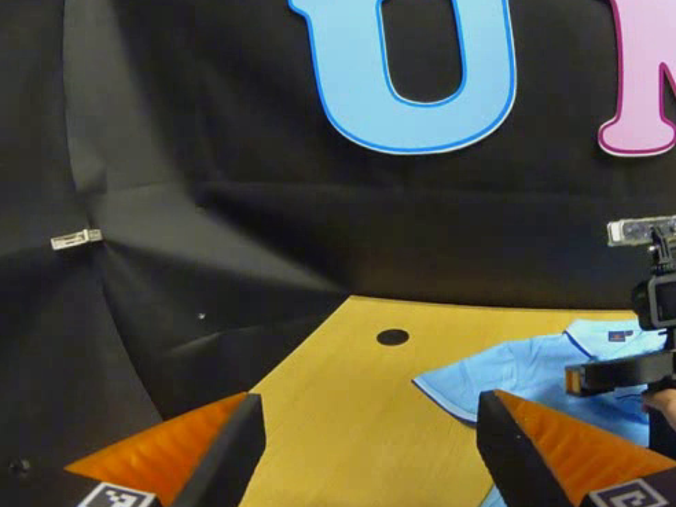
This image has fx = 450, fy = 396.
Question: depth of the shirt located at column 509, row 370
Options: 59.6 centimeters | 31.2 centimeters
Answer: 59.6 centimeters

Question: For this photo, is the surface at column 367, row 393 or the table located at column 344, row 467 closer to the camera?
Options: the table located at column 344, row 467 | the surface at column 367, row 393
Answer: the table located at column 344, row 467

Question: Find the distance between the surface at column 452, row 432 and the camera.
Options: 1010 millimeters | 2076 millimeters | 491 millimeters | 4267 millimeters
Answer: 491 millimeters

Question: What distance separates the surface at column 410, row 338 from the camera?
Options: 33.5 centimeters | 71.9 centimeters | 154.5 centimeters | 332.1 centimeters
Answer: 71.9 centimeters

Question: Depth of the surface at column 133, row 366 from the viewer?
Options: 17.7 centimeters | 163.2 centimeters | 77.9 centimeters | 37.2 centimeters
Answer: 77.9 centimeters

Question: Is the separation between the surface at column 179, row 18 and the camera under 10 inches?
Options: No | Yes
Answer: No

